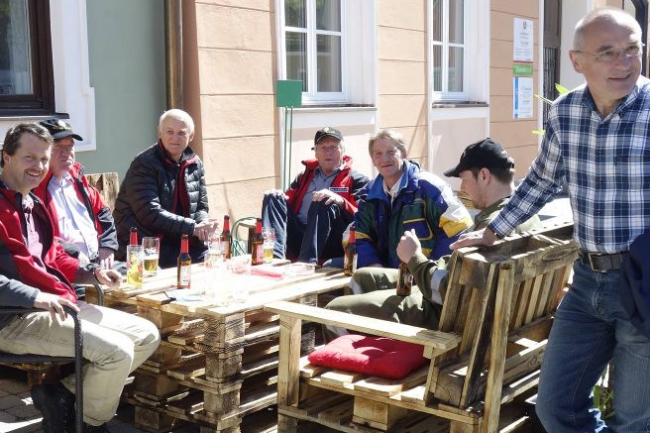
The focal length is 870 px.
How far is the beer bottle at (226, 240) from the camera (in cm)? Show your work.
Edges: (225, 214), (225, 259)
Physical size: about 29.5 cm
Apparent size = 259 - 214 = 45 px
Distance = focal length * physical size / apparent size = 870 * 29.5 / 45 = 570.3 cm
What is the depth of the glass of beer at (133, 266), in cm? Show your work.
Edges: (135, 245), (134, 288)
Physical size: about 22.7 cm
Apparent size = sqrt((135 - 134)^2 + (288 - 245)^2) = 43 px
Distance = focal length * physical size / apparent size = 870 * 22.7 / 43 = 459.3 cm
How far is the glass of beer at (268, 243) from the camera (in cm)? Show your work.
Edges: (269, 227), (268, 263)
Physical size: about 22.1 cm
Apparent size = sqrt((269 - 268)^2 + (263 - 227)^2) = 36 px
Distance = focal length * physical size / apparent size = 870 * 22.1 / 36 = 534.1 cm
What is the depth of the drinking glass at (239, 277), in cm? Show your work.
Edges: (240, 255), (239, 299)
Physical size: about 22.9 cm
Apparent size = sqrt((240 - 239)^2 + (299 - 255)^2) = 44 px
Distance = focal length * physical size / apparent size = 870 * 22.9 / 44 = 452.8 cm
